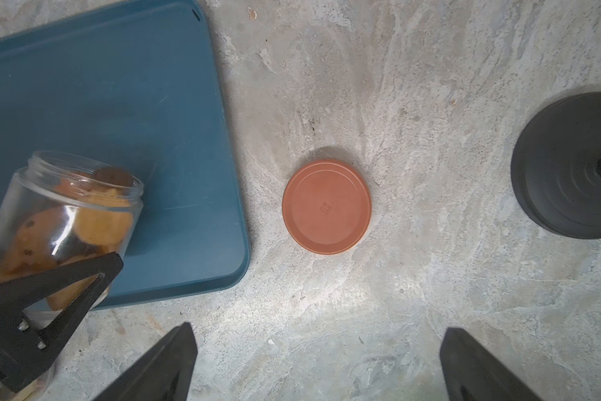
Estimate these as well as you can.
Q: In which horizontal direction in the image must the blue tray at column 100, row 85 be moved to line up with the gripper?
(1) left
(2) right
A: (2) right
Q: quick check: the jar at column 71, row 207 to the left of gripper?
(1) Yes
(2) No
A: (1) Yes
Q: Pretend the robot grabs the terracotta lid and brings it to the jar. Does the gripper carry it left or right in the frame?
(1) right
(2) left
A: (2) left
Q: Does pushing the gripper 23cm ahead make its fingertips undershoot the jar?
(1) No
(2) Yes
A: (1) No
Q: Moving the blue tray at column 100, row 85 toward the jar: up or down, as seen in the picture?
(1) down
(2) up
A: (1) down
Q: Would the fingertips end up beyond the terracotta lid if the gripper moved forward exactly 31cm?
(1) No
(2) Yes
A: (2) Yes
Q: Please state whether the terracotta lid is down or up from the blue tray at column 100, row 85 in the image frame.
(1) up
(2) down
A: (2) down
